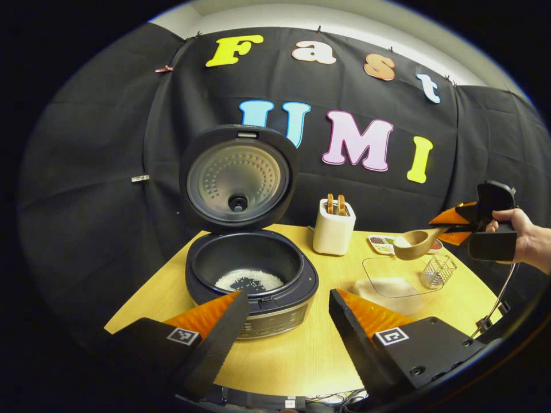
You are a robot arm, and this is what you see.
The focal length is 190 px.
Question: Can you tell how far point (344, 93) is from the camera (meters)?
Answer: I'd estimate 0.676 meters.

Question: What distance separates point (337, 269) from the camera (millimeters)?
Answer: I'd say 510 millimeters.

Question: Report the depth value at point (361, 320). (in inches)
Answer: It's roughly 3.2 inches from the lens.

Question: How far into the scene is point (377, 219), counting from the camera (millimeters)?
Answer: The depth is 841 millimeters.

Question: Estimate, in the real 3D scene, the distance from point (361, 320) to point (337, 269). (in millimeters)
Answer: approx 473 millimeters

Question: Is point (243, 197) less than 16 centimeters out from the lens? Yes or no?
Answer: No

